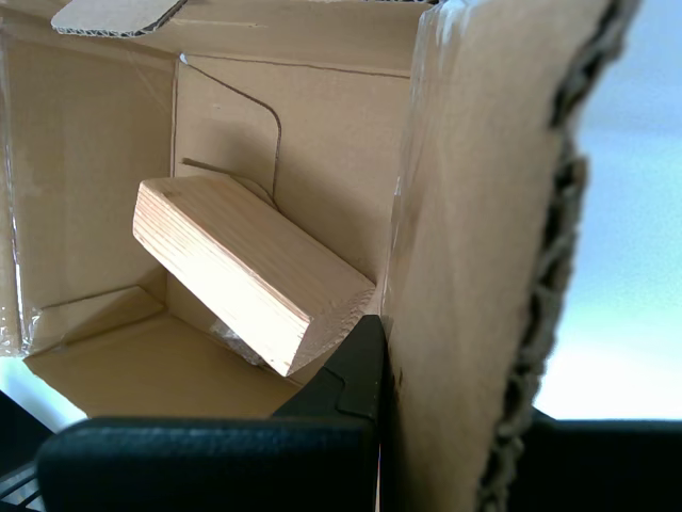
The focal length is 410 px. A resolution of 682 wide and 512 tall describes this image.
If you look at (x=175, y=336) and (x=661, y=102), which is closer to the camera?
(x=661, y=102)

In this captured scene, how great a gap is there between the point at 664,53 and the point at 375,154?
0.122 meters

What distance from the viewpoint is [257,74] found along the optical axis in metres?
0.245

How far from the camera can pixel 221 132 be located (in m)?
0.267

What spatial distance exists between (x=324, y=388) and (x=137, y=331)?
10.56 inches

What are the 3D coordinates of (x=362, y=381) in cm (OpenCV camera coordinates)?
(0.2, 2.0, 6.9)

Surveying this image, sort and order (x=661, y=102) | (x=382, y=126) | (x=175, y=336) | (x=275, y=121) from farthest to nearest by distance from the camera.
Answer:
(x=175, y=336), (x=275, y=121), (x=382, y=126), (x=661, y=102)

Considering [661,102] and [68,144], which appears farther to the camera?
[68,144]

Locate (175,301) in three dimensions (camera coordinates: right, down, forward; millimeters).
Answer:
(-131, 33, 312)

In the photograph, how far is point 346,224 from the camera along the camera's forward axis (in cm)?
23.0

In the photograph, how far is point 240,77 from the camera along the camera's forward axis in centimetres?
25.1

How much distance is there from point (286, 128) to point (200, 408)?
167 millimetres

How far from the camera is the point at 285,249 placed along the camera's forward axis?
0.215 metres

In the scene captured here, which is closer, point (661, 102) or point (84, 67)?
point (661, 102)

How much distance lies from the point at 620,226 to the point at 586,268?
2.2 cm

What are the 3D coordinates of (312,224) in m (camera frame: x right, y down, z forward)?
(-0.021, -0.019, 0.242)

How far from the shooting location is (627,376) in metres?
0.179

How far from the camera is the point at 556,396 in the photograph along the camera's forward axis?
0.195 metres

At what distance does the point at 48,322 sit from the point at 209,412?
11.5cm

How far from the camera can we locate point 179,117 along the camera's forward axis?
0.285 meters

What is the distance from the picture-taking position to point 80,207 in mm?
249

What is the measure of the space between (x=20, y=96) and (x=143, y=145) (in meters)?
0.072

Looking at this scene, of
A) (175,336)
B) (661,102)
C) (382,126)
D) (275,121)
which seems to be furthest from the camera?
(175,336)
